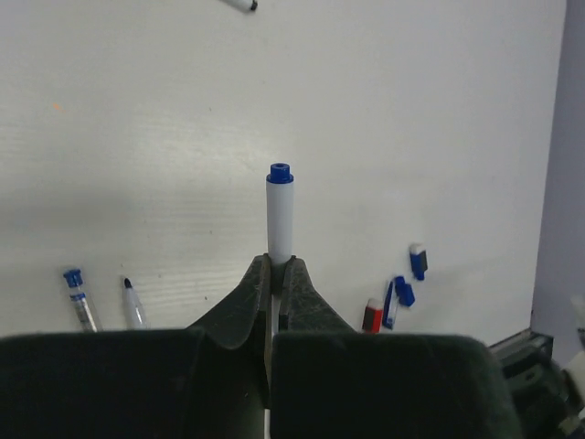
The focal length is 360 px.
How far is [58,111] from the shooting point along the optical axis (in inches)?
7.08

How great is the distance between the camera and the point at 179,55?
0.700 ft

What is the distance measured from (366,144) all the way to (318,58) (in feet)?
0.28

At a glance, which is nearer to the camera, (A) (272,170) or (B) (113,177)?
(A) (272,170)

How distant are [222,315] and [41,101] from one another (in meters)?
0.16

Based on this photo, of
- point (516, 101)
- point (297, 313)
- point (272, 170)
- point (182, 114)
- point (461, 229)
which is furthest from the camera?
point (516, 101)

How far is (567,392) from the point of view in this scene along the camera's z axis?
0.22m

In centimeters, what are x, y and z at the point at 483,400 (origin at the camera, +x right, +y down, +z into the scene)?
(1.6, 1.5, 3.0)

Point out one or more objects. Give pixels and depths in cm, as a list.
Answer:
- white pen barrel (279,215): 12.3 cm
- red cap (372,316): 33.6 cm
- blue cap (418,261): 37.2 cm

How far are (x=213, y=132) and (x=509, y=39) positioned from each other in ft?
1.46

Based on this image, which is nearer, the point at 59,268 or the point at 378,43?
the point at 59,268

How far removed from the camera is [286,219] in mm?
124

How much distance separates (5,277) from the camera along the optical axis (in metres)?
0.17

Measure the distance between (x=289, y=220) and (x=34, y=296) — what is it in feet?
0.49

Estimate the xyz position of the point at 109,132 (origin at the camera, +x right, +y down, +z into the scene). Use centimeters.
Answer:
(-10.2, -5.1, 19.5)

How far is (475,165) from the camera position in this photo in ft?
1.45

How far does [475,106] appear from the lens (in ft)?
1.41

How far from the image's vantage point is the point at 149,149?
0.21m
